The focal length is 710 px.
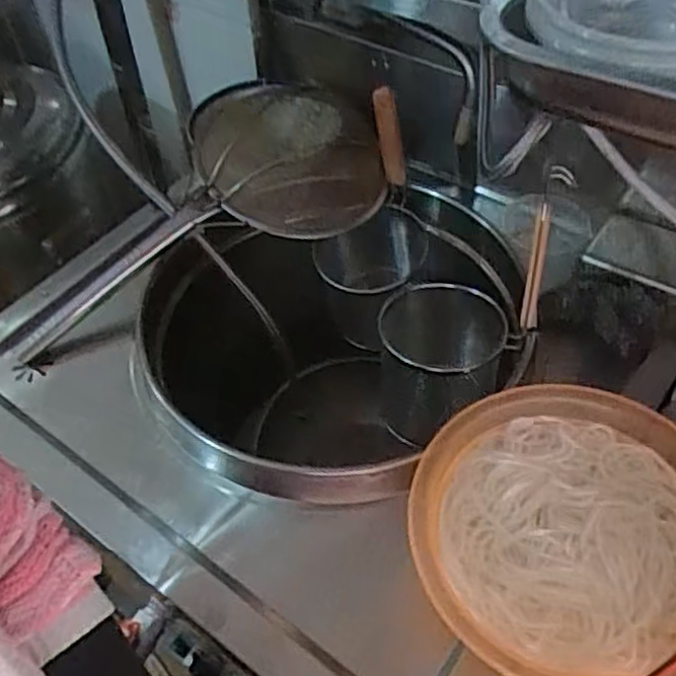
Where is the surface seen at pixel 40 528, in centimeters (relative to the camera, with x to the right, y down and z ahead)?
(-17.4, 11.1, 41.5)

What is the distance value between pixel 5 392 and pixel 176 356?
0.285 meters

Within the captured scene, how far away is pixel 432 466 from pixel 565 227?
425mm

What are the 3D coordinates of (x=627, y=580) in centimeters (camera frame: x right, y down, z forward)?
(21.2, 17.7, 51.9)

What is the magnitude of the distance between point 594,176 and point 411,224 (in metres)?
0.219

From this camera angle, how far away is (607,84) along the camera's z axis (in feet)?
1.111

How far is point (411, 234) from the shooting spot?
35.19 inches

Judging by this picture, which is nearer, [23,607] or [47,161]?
[23,607]

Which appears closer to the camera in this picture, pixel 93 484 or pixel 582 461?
pixel 582 461

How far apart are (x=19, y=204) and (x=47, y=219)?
4.6cm

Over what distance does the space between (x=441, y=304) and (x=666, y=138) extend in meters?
0.431

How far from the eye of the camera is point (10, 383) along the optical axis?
753mm

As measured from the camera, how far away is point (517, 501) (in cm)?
56.3

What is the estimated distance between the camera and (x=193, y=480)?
67.6cm

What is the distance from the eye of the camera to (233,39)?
1.018 metres

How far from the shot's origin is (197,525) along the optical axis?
2.179ft

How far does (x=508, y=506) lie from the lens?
561 millimetres

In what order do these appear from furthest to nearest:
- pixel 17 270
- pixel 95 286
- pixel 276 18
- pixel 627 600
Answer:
1. pixel 17 270
2. pixel 276 18
3. pixel 95 286
4. pixel 627 600

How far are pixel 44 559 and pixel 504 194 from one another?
2.226ft

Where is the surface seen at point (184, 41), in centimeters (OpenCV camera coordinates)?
(-23.7, -46.0, 109.9)

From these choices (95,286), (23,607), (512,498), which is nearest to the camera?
(23,607)

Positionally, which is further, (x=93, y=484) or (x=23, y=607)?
(x=93, y=484)

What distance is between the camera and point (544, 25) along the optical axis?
36.6 centimetres
